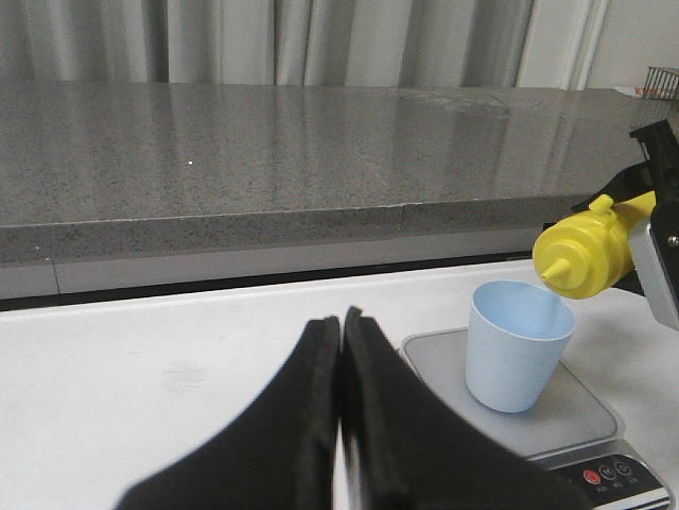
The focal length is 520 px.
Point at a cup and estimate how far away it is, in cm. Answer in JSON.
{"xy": [522, 324], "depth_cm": 41.1}
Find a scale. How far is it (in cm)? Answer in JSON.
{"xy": [569, 432], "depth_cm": 39.1}
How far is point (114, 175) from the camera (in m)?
0.605
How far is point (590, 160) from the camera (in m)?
0.786
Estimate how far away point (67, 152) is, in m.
0.660
